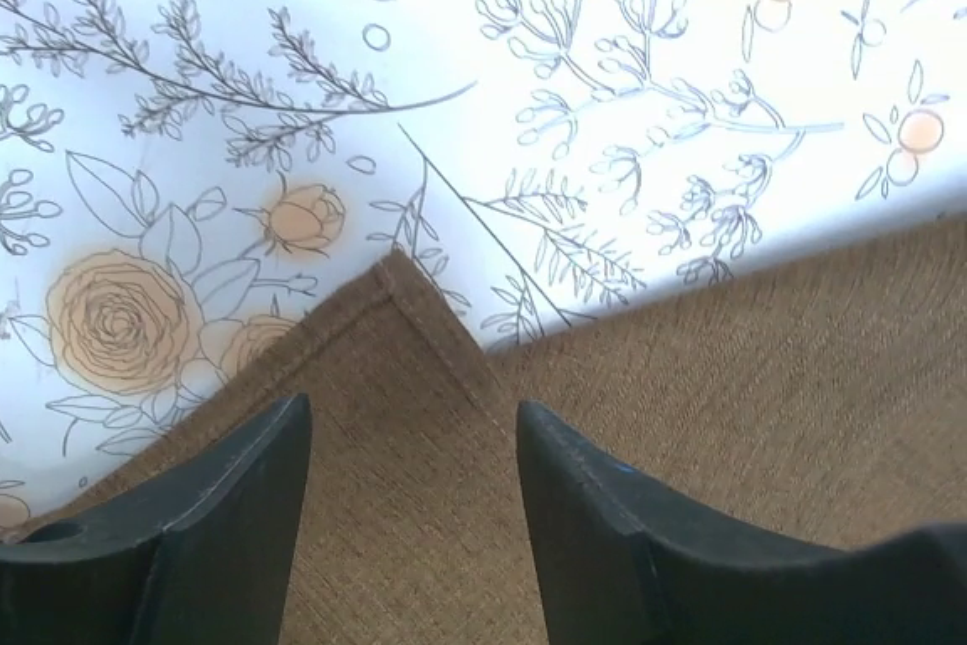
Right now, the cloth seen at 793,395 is 4.7 in from the gripper tips.
